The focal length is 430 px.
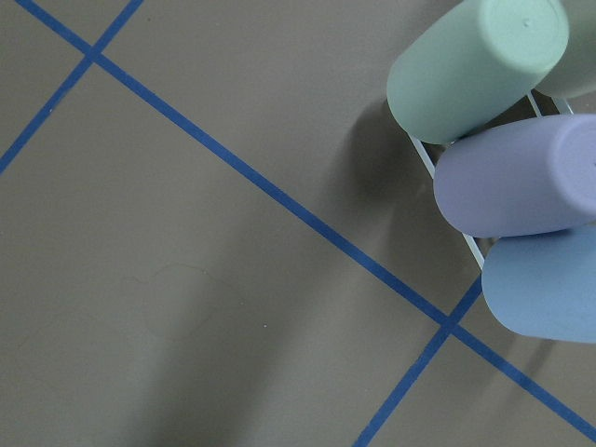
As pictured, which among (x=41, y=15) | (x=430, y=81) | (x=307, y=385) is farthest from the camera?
(x=41, y=15)

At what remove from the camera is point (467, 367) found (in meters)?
0.365

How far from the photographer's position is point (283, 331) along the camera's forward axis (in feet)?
1.215

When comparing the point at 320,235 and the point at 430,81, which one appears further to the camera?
the point at 320,235

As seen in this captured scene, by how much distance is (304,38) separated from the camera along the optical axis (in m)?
0.386

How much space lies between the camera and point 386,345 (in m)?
0.368

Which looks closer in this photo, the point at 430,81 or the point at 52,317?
the point at 430,81

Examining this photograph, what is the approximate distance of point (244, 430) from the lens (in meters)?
0.365

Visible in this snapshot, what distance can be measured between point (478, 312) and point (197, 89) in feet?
1.029

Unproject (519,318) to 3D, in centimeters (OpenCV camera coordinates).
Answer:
(14.6, 6.3, 28.3)

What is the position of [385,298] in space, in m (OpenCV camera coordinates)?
(0.075, 0.066, 0.370)

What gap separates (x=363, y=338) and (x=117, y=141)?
27.8 centimetres

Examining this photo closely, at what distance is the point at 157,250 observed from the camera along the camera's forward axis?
0.377 meters

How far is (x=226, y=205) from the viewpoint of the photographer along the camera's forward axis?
1.241 feet

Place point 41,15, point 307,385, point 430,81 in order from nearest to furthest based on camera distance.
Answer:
point 430,81 < point 307,385 < point 41,15

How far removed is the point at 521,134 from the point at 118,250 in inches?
12.71

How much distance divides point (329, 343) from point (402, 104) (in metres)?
0.204

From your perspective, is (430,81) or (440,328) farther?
(440,328)

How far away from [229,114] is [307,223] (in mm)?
120

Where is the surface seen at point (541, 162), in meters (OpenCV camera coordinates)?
(0.128, -0.031, 0.225)

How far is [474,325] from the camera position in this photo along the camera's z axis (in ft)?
1.205

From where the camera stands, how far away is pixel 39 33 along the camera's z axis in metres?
0.392

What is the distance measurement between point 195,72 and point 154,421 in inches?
12.12
